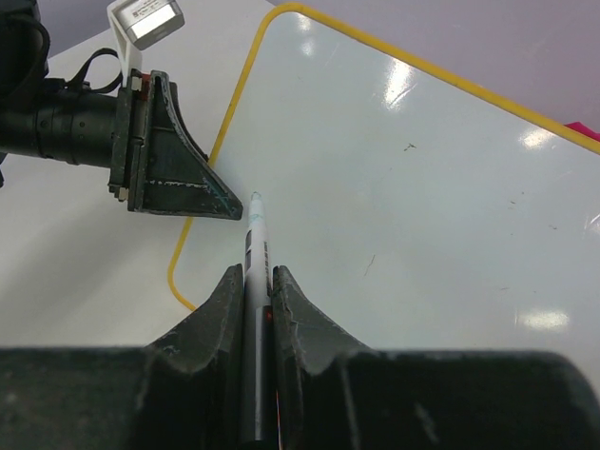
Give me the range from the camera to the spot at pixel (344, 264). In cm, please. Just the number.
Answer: 31.6
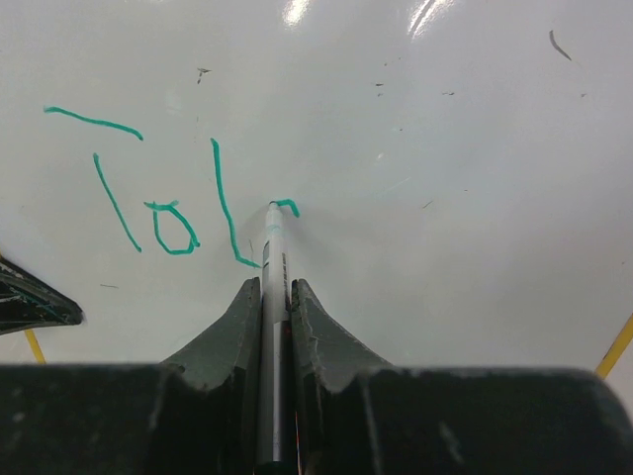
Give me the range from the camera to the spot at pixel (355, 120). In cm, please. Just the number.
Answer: 18.2
